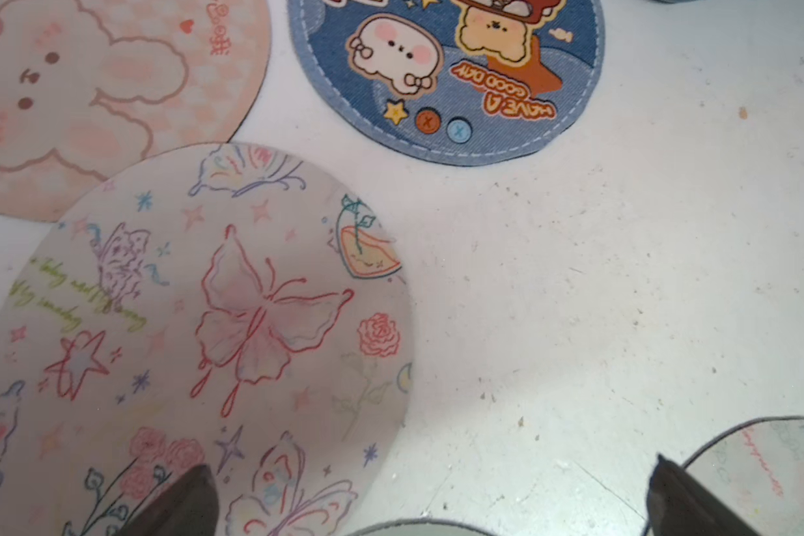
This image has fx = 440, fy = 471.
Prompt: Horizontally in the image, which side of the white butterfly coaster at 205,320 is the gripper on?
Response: right

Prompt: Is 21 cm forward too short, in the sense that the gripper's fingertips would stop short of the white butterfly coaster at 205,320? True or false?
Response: false

